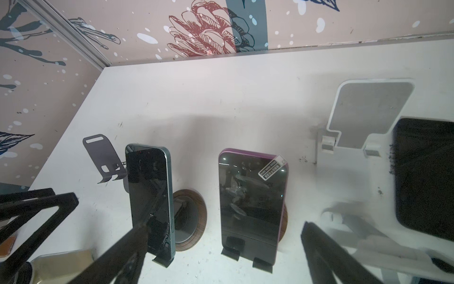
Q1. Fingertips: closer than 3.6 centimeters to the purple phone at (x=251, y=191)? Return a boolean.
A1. False

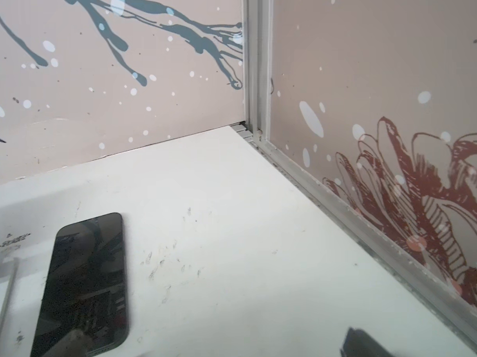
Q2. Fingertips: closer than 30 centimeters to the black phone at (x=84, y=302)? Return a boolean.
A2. True

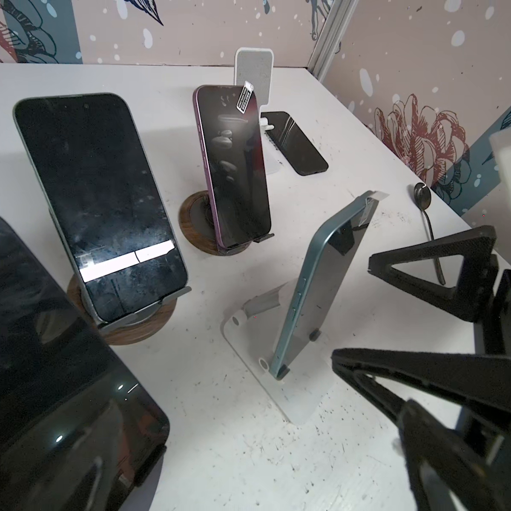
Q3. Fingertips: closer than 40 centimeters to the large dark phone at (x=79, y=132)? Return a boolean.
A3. True

